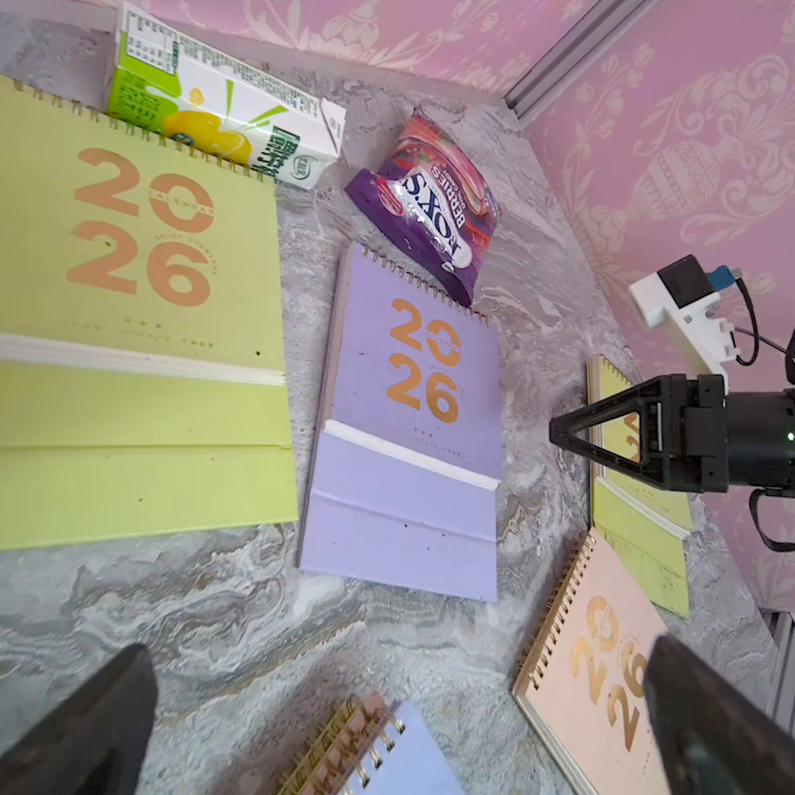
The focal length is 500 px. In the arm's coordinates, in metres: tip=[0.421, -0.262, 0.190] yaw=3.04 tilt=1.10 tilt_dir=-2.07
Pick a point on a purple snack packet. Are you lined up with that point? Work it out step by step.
Purple snack packet: pixel (426, 199)
Going straight down, the gripper lands at: (158, 665)
Gap right in the image ≈ 0.122 m
Gap up in the image ≈ 0.303 m
Image right, in the arm's axes = (cos(yaw), sin(yaw)) = (cos(3.04), sin(3.04)) = (-0.995, 0.101)
Image up, in the arm's axes = (-sin(yaw), cos(yaw)) = (-0.101, -0.995)
Move = gap right × image right + gap up × image up = 0.122 × (-0.995, 0.101) + 0.303 × (-0.101, -0.995) = (-0.152, -0.289) m
New position = tip + move = (0.421, -0.262) + (-0.152, -0.289) = (0.269, -0.551) m
Distance to move = √((-0.152)² + (-0.289)²) = 0.327 m
Lined up (within 0.02 m)? 0.327 ≥ 0.02, so no
